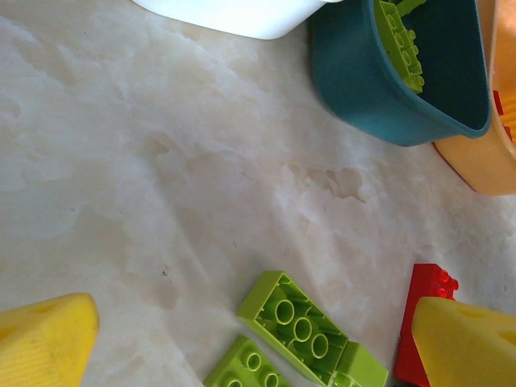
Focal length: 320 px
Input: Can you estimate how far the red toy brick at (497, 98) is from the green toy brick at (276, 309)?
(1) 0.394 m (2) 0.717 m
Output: 1
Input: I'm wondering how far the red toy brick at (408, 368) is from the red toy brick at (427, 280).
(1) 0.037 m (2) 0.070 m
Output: 2
